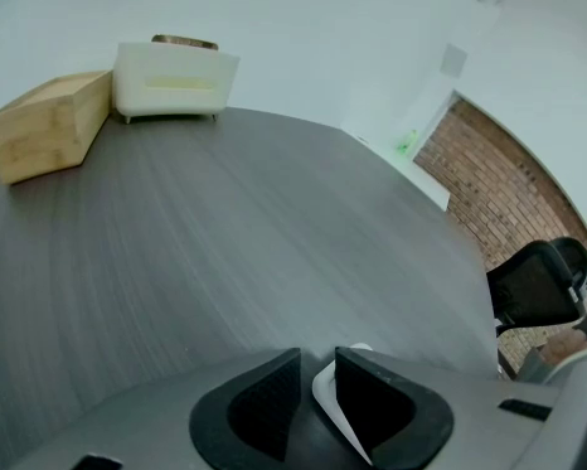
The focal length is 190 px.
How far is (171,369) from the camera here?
0.267 ft

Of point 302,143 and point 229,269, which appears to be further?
point 302,143

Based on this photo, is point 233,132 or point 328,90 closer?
point 233,132

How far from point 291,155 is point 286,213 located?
182 millimetres

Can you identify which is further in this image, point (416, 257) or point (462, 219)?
point (462, 219)

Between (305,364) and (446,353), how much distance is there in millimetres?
176

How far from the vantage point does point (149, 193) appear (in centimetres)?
16.5

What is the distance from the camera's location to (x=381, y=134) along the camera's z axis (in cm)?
107.4

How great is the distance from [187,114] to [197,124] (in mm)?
31

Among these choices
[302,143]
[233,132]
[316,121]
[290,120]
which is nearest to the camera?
[233,132]

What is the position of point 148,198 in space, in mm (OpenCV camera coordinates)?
(-137, -37, 160)

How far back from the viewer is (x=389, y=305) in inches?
6.74

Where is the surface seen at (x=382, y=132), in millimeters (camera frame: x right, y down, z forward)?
(545, -662, 1074)

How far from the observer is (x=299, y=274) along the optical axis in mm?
161

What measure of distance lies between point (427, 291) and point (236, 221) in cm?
25.3

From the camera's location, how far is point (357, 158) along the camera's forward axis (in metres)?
0.54

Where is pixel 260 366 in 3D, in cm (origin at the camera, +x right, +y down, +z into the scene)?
(-1.6, 5.9, 7.5)

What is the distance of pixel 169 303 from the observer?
4.24 inches

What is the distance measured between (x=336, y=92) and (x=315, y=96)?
0.11 m

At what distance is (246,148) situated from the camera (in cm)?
30.3

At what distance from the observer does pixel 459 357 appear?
0.490 ft

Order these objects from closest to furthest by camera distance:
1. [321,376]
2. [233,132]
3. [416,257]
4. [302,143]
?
[321,376] < [416,257] < [233,132] < [302,143]

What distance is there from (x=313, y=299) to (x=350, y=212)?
0.17 meters
